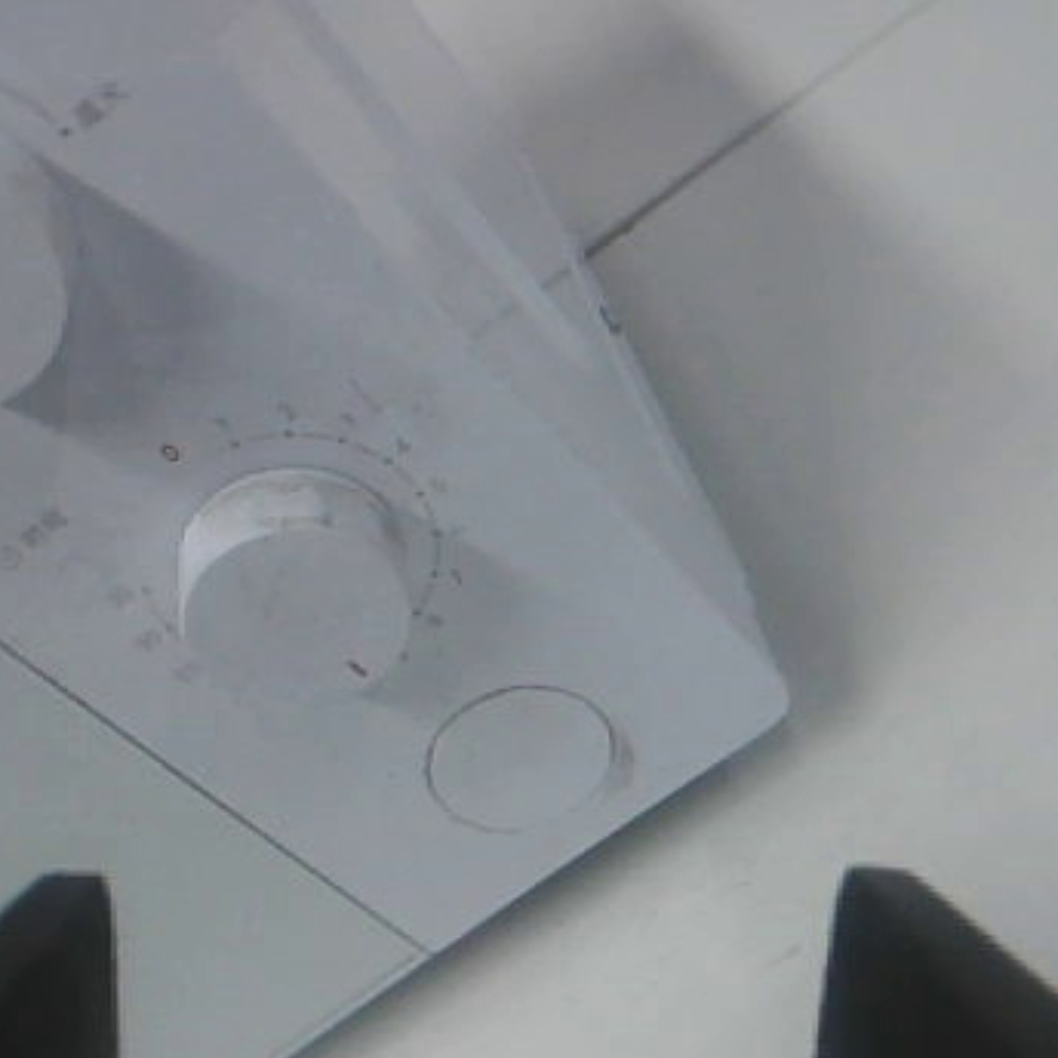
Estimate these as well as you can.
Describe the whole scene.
A white appliance with a control panel sits at an angle on a pale surface, seen up close. Its panel has rounded controls with printed markings, and soft shadows fall beside it. Two dark gripper fingers show at the bottom corners of the view.
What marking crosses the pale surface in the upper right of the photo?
A thin dark straight line
teleop here, will the button at (518,758) fit between the pads at 0.8 inches open? Answer yes or no.
no
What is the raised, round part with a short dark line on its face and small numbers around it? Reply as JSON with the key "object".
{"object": "dial knob"}
What's the distance from my viewpoint to the button at (518,758)?
11.2 inches
